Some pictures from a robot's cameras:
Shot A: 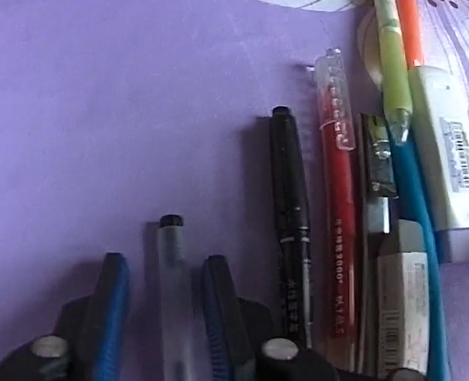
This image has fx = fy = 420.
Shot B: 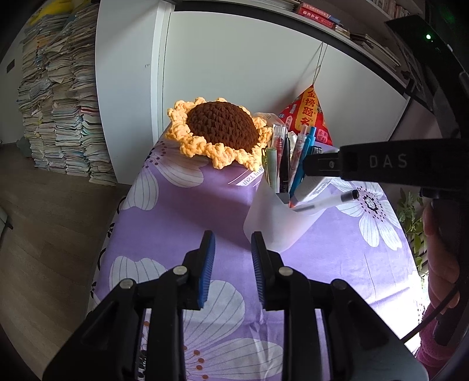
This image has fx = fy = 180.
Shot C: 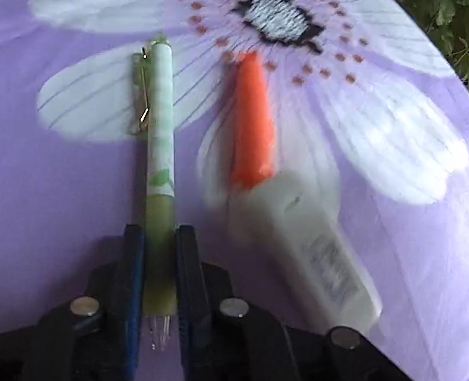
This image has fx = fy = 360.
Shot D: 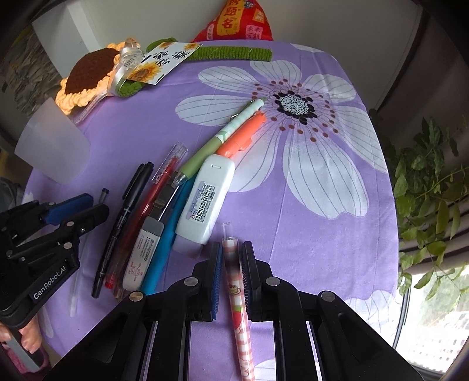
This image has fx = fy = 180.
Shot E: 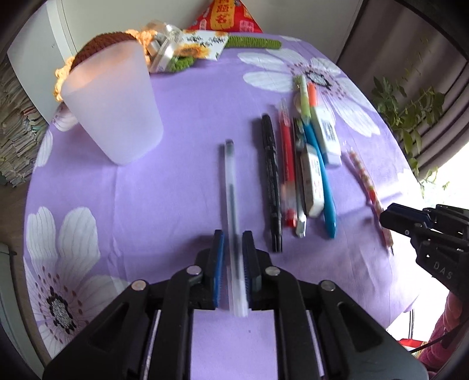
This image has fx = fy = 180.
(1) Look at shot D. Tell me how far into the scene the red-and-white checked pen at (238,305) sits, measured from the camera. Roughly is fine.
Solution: I'd estimate 108 millimetres.
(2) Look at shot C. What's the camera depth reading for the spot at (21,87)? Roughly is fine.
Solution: Around 140 millimetres.
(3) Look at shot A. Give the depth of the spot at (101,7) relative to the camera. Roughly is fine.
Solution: Roughly 161 millimetres from the viewpoint.
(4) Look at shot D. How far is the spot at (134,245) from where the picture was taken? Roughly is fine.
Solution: Depth: 118 millimetres.
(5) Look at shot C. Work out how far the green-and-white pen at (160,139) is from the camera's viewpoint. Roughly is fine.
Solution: Looks like 139 millimetres.
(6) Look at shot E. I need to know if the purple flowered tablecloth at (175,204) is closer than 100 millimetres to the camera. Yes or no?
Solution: No
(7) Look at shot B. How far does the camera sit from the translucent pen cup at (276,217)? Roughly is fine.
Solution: It's 165 millimetres away.
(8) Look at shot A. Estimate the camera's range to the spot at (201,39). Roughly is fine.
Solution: 163 millimetres, roughly.
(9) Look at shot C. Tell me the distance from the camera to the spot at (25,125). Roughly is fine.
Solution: 134 millimetres.
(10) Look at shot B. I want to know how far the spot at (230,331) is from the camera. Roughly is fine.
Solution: About 143 millimetres.
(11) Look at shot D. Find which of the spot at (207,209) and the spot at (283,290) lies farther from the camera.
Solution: The spot at (207,209) is deeper.
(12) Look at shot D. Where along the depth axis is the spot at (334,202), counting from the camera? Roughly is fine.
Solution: I'd estimate 136 millimetres.
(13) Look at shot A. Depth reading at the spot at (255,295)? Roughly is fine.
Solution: Looks like 131 millimetres.
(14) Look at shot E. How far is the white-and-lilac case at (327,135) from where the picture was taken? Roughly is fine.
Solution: Close to 165 millimetres.
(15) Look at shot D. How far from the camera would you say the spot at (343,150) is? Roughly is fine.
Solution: The spot at (343,150) sits about 153 millimetres away.
